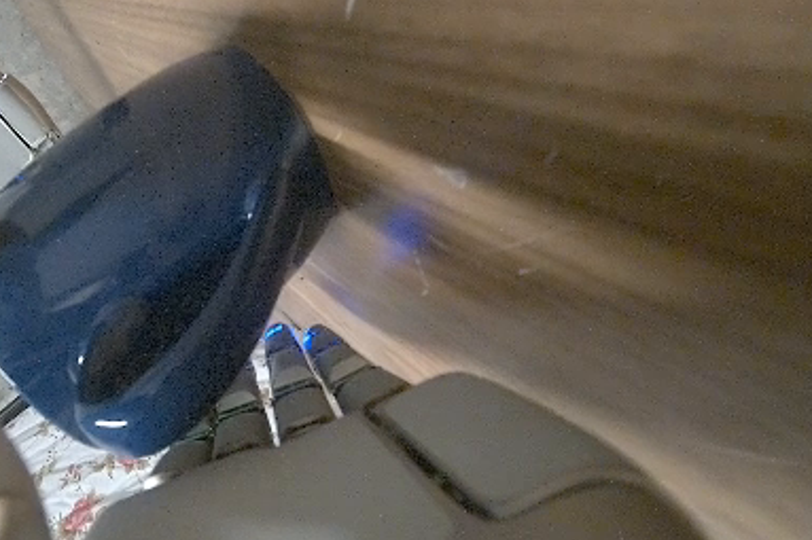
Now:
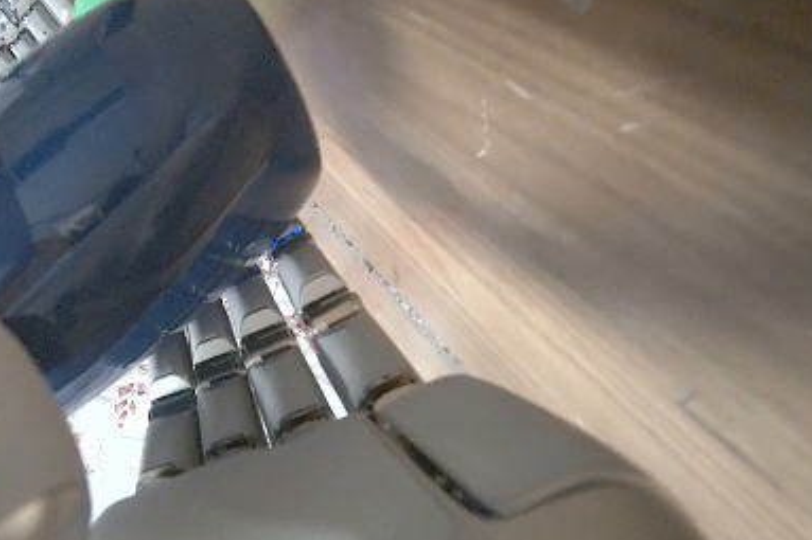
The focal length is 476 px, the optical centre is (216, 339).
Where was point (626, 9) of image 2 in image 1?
[491, 185]
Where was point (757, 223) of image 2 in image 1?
[643, 350]
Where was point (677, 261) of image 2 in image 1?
[599, 384]
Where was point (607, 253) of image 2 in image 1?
[544, 377]
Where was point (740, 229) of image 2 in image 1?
[634, 355]
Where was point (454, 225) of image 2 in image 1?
[421, 354]
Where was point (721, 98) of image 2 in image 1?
[578, 250]
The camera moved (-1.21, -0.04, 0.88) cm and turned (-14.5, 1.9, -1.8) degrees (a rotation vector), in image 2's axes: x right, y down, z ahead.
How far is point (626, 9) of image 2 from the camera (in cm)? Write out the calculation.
In image 1: (491, 185)
Lens distortion: small, but non-square pixels can throw off triangulation
Depth by eye ≈ 7.0 cm
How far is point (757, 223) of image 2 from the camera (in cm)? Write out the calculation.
In image 1: (643, 350)
Lens distortion: small, but non-square pixels can throw off triangulation
Depth by eye ≈ 7.2 cm
